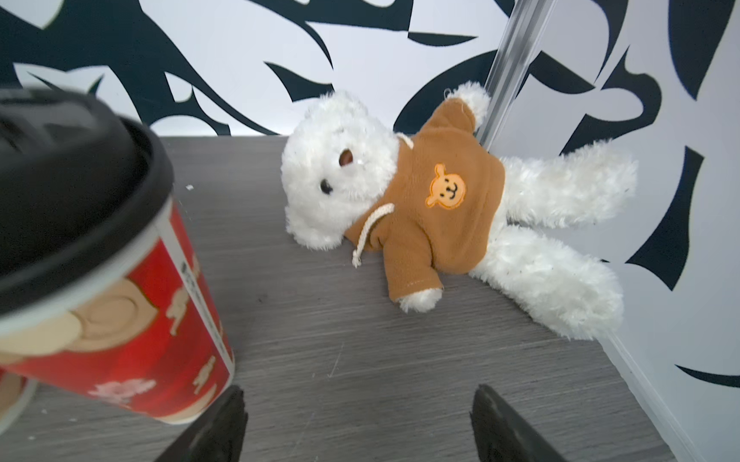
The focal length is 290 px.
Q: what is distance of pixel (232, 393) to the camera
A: Approximately 86 mm.
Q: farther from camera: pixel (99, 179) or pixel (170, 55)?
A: Pixel (170, 55).
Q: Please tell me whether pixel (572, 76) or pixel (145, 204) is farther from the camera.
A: Pixel (572, 76).
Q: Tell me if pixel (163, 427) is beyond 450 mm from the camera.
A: No.
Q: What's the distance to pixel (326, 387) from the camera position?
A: Approximately 214 mm.
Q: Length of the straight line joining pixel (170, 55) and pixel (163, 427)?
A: Approximately 403 mm.
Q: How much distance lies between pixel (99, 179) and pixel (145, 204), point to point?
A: Approximately 13 mm.
